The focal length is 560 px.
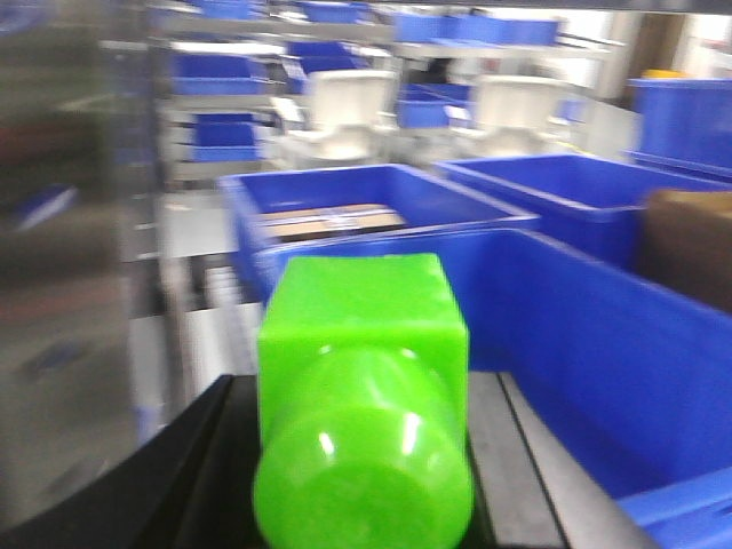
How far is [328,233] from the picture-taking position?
3.135 ft

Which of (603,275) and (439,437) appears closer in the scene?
(439,437)

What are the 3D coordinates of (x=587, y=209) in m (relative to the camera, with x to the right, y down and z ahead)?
(0.319, -0.057, 0.766)

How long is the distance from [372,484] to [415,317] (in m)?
0.03

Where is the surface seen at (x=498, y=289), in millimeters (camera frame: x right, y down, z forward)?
(175, 46, 675)

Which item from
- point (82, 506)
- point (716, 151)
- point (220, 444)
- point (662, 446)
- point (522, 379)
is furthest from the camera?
point (716, 151)

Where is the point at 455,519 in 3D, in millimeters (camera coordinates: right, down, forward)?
(14, 36, 77)

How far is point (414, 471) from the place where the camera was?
0.07 metres

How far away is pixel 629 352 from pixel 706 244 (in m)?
0.21

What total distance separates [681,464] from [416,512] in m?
0.50

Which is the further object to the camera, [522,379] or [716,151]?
[716,151]

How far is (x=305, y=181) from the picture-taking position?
1.01m

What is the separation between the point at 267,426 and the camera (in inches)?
3.55

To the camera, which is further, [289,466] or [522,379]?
[522,379]

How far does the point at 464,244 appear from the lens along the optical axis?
64.1cm

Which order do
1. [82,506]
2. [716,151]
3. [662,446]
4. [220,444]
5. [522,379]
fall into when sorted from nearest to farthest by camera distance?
[82,506], [220,444], [662,446], [522,379], [716,151]

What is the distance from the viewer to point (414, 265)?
4.58 inches

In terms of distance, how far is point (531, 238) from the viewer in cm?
65.0

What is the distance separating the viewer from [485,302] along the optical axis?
0.68m

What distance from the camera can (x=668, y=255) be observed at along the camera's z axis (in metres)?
0.69

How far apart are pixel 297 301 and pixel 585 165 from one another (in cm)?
112.7

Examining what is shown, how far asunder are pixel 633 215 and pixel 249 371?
0.53 meters

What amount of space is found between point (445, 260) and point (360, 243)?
9.9cm
